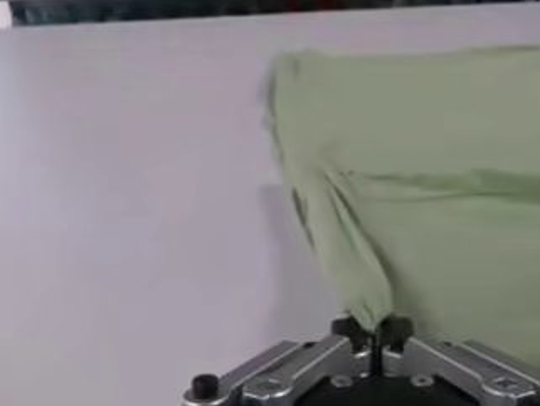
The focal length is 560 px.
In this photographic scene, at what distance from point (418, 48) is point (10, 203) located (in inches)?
13.61

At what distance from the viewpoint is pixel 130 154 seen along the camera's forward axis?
0.370 meters

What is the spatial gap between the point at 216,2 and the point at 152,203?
1.017 meters

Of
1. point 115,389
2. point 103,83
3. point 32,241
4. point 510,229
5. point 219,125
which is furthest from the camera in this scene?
point 103,83

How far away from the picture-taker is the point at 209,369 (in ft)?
0.751

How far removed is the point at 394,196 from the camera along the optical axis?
30.3 centimetres

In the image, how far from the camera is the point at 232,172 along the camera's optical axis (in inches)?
13.58

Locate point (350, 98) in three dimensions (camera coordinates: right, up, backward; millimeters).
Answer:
(60, 76, -400)

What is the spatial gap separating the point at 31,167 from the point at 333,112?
198 millimetres

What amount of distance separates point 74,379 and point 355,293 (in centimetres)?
12.2

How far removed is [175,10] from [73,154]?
985 mm

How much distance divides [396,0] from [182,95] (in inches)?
36.93

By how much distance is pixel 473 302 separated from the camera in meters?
0.251

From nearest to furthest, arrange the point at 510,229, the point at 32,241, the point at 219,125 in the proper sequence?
the point at 510,229, the point at 32,241, the point at 219,125

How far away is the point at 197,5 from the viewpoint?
1258mm

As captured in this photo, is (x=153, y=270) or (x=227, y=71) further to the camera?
(x=227, y=71)

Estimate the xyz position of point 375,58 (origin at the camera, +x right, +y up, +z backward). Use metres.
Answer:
(0.090, 0.123, -0.462)

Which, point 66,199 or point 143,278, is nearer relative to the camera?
point 143,278

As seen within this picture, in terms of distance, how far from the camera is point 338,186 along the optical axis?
31.0cm

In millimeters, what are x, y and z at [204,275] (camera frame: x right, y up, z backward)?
(-31, -35, -274)

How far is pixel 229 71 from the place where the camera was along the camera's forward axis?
0.465m

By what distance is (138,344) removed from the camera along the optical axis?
0.243 metres

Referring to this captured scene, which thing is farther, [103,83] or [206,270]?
[103,83]
